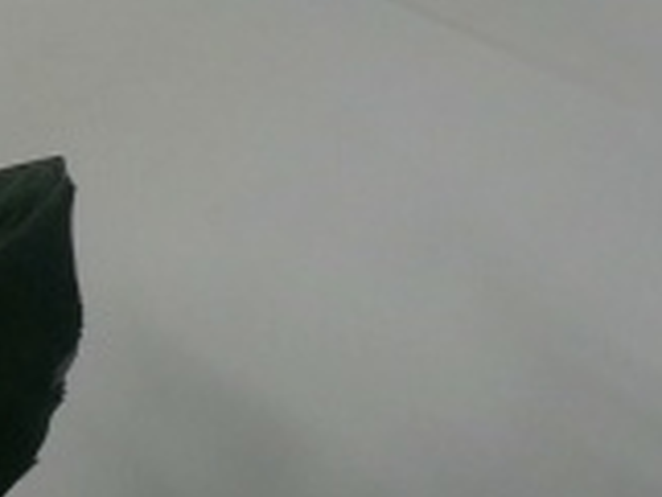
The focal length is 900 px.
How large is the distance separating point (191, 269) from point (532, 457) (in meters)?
0.08

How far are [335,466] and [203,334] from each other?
0.04 m

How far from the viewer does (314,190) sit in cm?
20.9

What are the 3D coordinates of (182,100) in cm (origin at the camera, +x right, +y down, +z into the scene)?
(-3.8, -3.8, 22.9)

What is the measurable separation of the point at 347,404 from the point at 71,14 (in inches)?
5.81

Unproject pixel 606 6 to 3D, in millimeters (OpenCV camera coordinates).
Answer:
(82, -72, 258)

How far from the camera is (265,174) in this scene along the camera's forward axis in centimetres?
21.2

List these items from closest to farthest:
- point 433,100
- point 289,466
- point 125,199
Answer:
1. point 289,466
2. point 125,199
3. point 433,100

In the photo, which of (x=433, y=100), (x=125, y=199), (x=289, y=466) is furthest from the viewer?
(x=433, y=100)

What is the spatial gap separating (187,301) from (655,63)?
0.14 m

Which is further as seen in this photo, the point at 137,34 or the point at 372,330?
the point at 137,34

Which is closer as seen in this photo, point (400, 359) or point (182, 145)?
point (400, 359)

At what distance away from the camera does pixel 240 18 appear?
0.25m

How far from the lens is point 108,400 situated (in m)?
0.17

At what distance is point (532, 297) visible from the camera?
190 millimetres

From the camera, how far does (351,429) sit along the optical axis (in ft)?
0.56

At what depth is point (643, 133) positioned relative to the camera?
0.732 ft

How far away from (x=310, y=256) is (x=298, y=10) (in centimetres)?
9.2

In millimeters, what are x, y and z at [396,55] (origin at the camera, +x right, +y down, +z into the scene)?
(18, -53, 242)

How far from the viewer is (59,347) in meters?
0.09

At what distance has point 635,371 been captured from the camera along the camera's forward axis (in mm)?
179

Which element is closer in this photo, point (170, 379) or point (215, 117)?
point (170, 379)
